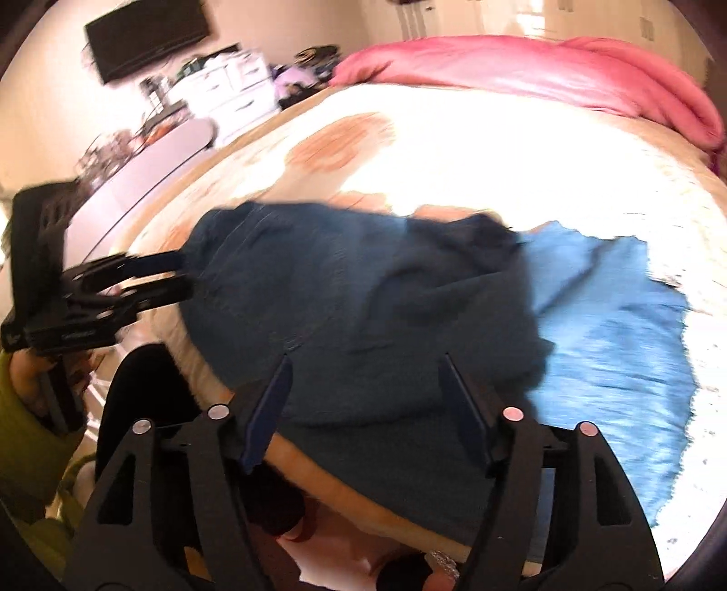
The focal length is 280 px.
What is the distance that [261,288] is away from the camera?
226 mm

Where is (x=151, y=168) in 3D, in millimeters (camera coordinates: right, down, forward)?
(-998, -570, 939)

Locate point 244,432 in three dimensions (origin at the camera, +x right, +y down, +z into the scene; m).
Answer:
(-0.033, 0.040, 0.066)

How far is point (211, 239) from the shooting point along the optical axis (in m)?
0.24

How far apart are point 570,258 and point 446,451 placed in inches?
6.46

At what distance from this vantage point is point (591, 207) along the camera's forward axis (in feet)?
0.73

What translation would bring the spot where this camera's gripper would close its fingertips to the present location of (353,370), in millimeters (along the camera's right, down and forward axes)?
(-8, 15, 44)

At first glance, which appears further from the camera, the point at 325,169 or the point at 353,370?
the point at 325,169

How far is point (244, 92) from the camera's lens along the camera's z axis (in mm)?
1230

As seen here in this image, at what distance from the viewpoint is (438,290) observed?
18.5 centimetres

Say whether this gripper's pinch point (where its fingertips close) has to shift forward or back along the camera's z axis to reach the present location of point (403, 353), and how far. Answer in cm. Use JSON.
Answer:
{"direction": "forward", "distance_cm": 4.3}

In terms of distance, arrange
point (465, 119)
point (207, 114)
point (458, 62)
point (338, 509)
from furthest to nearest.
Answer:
1. point (207, 114)
2. point (458, 62)
3. point (465, 119)
4. point (338, 509)

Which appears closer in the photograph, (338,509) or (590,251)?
(338,509)

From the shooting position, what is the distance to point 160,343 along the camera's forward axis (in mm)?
259

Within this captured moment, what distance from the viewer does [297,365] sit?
0.606 feet

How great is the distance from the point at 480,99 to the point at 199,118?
132.3 centimetres

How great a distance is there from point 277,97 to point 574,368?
1.93 m

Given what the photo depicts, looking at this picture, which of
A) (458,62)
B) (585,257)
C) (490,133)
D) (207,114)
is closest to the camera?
(585,257)

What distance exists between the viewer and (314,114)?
619mm

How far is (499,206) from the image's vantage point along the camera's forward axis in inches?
9.98

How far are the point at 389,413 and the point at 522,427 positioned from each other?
100 millimetres

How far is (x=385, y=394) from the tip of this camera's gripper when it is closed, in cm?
4.2

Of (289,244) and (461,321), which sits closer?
(461,321)

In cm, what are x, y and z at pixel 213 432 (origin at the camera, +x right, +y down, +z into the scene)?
(-4.1, 3.8, 6.1)

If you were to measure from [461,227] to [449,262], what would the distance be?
0.122 feet

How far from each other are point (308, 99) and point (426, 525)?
1114mm

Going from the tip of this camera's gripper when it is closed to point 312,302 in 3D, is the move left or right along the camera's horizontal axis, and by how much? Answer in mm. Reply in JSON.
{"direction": "left", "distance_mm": 40}
